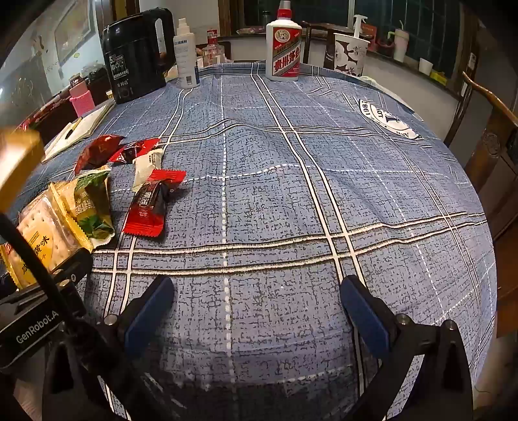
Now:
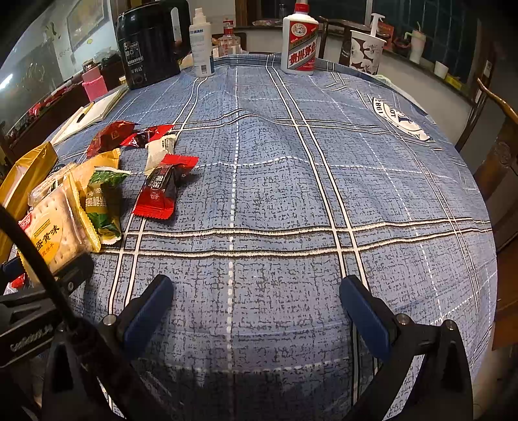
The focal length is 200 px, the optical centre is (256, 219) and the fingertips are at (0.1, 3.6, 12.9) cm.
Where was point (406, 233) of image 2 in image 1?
[401, 234]
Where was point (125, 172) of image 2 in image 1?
[113, 188]
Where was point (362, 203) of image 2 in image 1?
[357, 204]
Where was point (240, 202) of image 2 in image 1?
[231, 216]
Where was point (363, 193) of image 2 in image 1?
[357, 195]
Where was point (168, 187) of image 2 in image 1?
[156, 204]
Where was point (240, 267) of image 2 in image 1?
[236, 282]
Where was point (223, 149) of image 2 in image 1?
[211, 161]
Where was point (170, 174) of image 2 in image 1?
[158, 190]
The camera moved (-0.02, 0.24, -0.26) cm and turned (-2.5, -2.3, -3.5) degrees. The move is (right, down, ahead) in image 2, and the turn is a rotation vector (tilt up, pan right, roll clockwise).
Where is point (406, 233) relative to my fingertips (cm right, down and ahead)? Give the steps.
Same point in image 1: (401, 234)
Lens distortion: too large to triangulate
Estimated depth ≈ 12.9 cm
Right of the camera ≈ 12.1 cm
Down from the camera ≈ 1.2 cm
From the fingertips = (right, down, depth) - fingertips = (12.1, 1.2, 12.9) - (0.1, 3.6, 12.9) = (12.0, -2.4, 0.0) cm
Is that point where the fingertips would close? no
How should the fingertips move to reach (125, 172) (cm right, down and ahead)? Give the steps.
Same point in image 1: (113, 188)
Lens distortion: too large to triangulate
Estimated depth ≈ 12.9 cm
Right of the camera ≈ -10.3 cm
Down from the camera ≈ -3.6 cm
From the fingertips = (right, down, depth) - fingertips = (-10.3, -3.6, 12.9) - (0.1, 3.6, 12.9) = (-10.4, -7.2, 0.0) cm
Is that point where the fingertips would close? no
